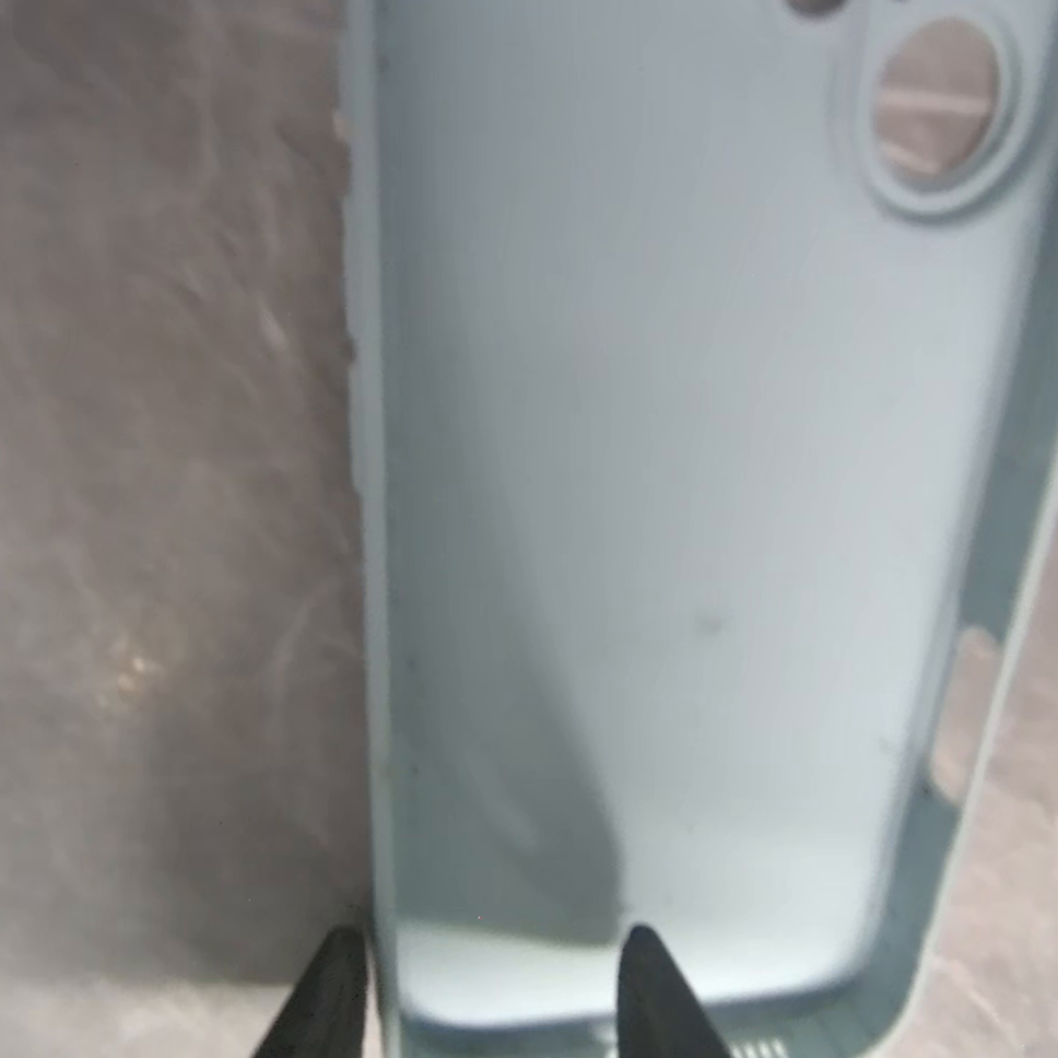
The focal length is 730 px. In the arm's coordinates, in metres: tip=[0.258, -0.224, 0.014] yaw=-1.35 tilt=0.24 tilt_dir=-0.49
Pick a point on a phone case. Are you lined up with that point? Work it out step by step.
Phone case: at (670, 459)
Spot straight below the gripper: (480, 934)
Gap right in the picture ≈ 0.021 m
Gap up in the picture ≈ 0.062 m
Picture right, in the arm's axes = (cos(yaw), sin(yaw)) = (cos(-1.35), sin(-1.35)) = (0.219, -0.976)
Picture up, in the arm's axes = (-sin(yaw), cos(yaw)) = (0.976, 0.219)
Move = gap right * picture right + gap up * picture up = 0.021 * (0.219, -0.976) + 0.062 * (0.976, 0.219) = (0.065, -0.007) m
New position = tip + move = (0.258, -0.224) + (0.065, -0.007) = (0.323, -0.231) m
Length of the move = sqrt(0.065^2 + (-0.007)^2) = 0.065 m
Lined up (within 0.02 m)? 0.065 >= 0.02, so no
